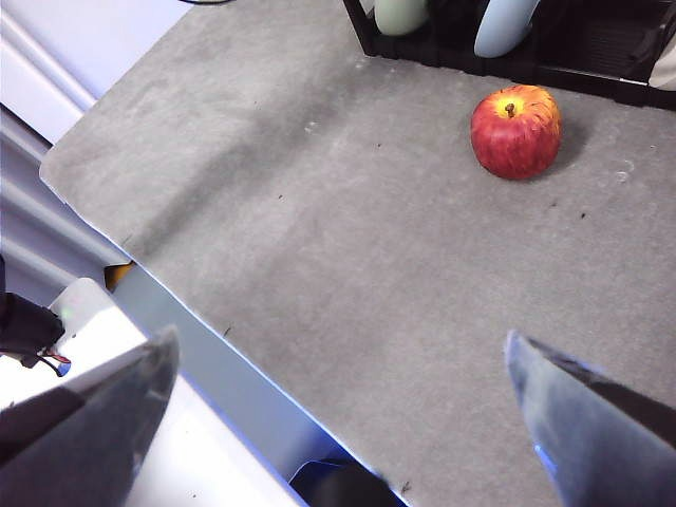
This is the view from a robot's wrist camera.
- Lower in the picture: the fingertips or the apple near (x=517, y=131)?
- the fingertips
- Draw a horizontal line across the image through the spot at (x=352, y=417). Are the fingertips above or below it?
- above
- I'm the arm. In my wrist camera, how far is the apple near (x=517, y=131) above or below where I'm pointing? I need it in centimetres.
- up 2.5 cm
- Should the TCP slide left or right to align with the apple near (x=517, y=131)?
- right
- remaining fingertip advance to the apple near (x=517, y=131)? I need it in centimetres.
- about 26.5 cm
